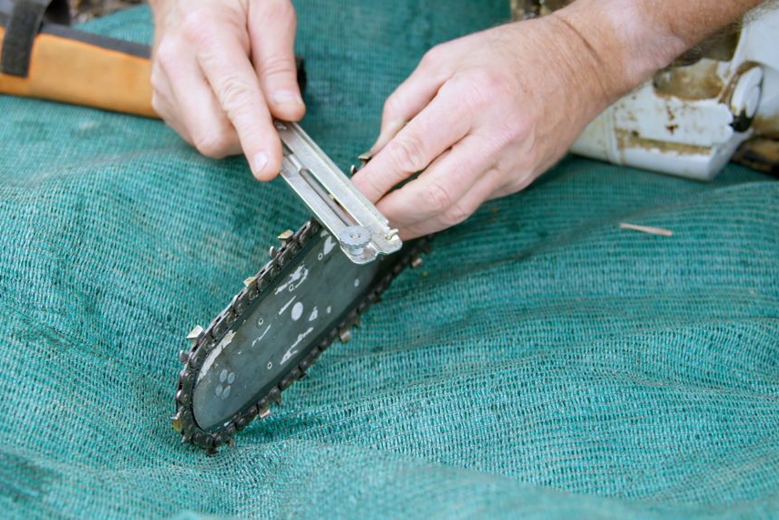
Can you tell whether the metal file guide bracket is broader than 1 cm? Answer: Yes
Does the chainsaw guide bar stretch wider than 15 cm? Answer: No
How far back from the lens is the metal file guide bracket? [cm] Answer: Around 78.3 cm
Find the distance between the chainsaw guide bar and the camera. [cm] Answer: Around 79.1 cm
